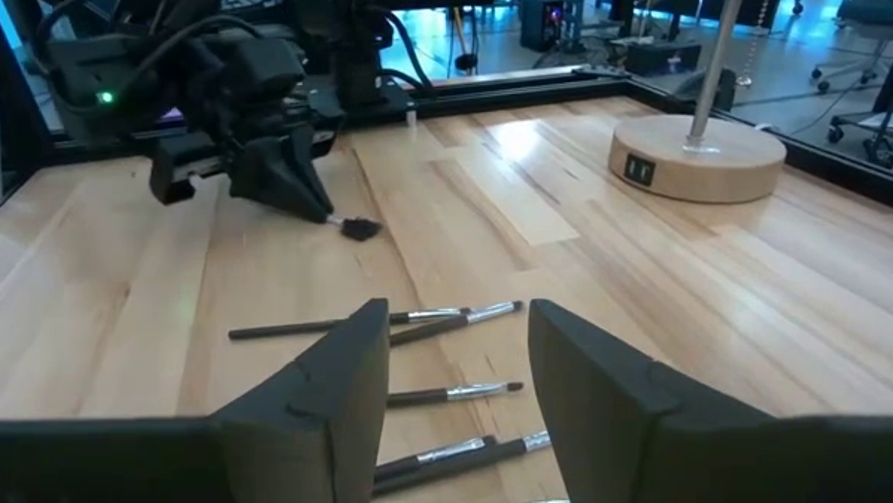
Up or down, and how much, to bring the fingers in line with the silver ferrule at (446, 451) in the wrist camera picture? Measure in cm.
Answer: down by 10.8 cm
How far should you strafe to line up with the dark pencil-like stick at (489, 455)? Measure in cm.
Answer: right by 2.1 cm
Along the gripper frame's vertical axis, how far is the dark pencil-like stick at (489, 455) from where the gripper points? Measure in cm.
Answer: down by 10.7 cm
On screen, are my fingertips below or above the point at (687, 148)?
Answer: below
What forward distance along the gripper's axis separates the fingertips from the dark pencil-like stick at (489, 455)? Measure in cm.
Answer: 6.8 cm
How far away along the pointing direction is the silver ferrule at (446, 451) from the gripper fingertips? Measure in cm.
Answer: 7.1 cm
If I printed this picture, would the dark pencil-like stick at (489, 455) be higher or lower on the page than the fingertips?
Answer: lower
